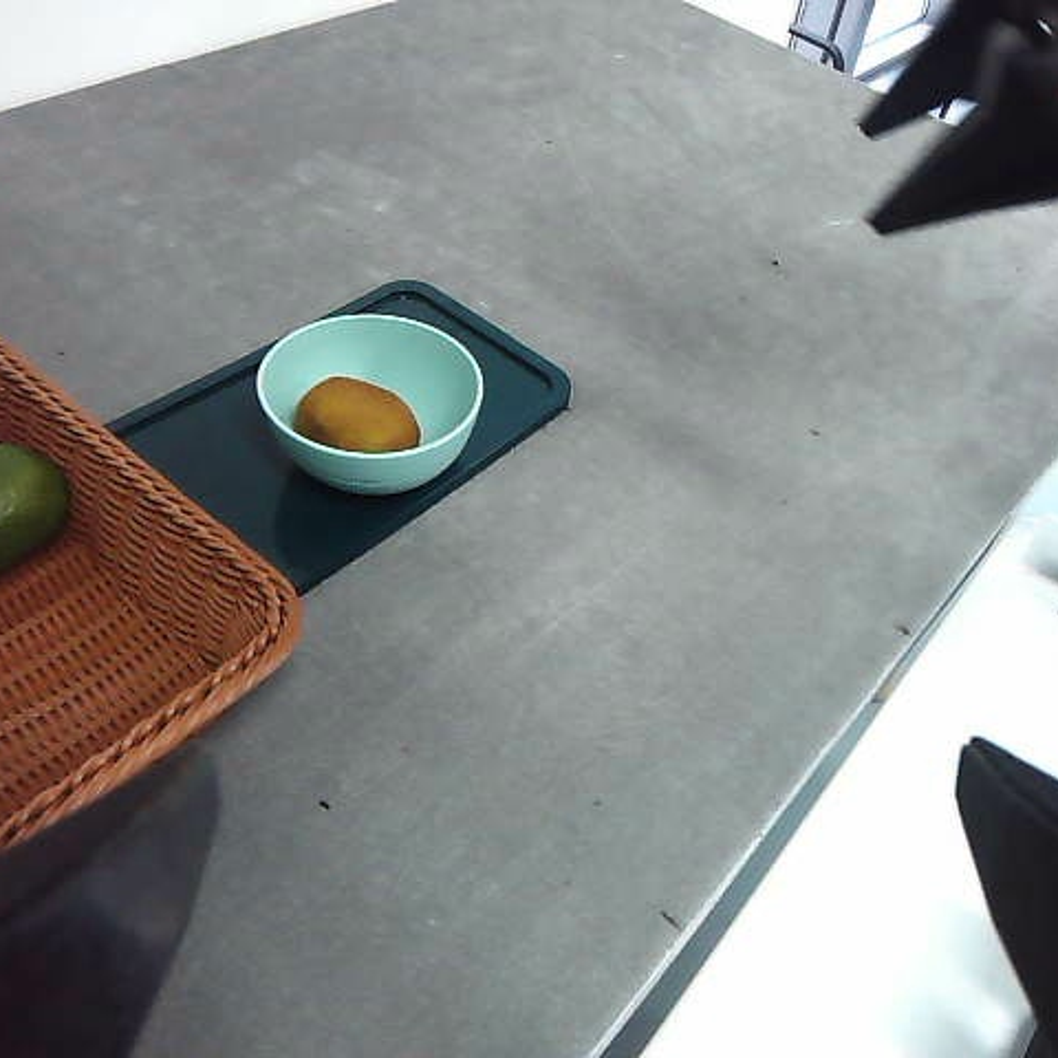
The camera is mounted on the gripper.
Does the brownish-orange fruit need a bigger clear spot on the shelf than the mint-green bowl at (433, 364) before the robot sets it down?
no
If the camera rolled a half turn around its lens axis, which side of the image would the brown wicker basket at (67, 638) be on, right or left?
right
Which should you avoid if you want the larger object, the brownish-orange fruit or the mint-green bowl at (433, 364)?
the brownish-orange fruit
